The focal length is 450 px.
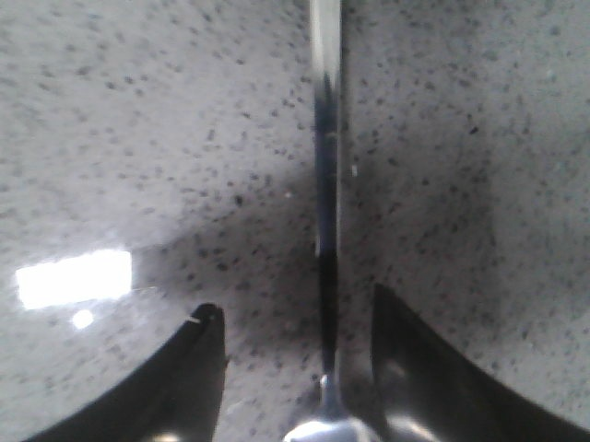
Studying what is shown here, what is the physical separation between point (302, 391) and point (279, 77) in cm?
9.7

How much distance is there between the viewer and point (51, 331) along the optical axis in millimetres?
140

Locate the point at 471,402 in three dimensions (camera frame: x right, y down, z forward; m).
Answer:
(0.027, 0.029, 0.069)

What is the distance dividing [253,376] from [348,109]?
0.09 m

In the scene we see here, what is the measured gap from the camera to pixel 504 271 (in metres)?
0.14

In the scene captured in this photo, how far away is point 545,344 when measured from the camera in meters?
0.14

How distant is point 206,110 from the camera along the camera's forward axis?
0.13 meters

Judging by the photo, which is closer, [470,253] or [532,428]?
[532,428]

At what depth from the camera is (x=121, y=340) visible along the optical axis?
0.462 ft

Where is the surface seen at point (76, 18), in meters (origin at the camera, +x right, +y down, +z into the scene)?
(-0.060, -0.053, 0.128)

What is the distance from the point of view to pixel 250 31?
0.424 feet

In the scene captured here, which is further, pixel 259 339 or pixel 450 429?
pixel 259 339

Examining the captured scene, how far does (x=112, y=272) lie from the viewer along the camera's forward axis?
13.8 cm

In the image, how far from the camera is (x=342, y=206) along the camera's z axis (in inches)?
5.37

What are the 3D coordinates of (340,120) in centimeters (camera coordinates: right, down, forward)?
(1.4, -2.6, 13.3)

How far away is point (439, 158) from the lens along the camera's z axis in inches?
5.32

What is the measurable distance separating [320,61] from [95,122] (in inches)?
2.63

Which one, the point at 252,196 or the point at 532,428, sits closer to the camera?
the point at 532,428

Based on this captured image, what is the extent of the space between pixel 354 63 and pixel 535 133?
0.06 metres

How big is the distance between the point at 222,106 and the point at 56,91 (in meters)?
0.05

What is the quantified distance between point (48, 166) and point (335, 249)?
8.8cm
